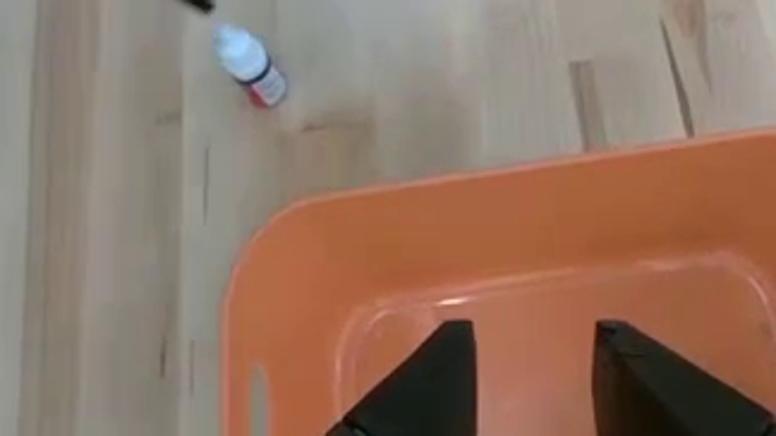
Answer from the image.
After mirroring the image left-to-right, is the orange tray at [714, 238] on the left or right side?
left
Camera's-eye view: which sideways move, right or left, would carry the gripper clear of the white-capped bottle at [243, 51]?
right
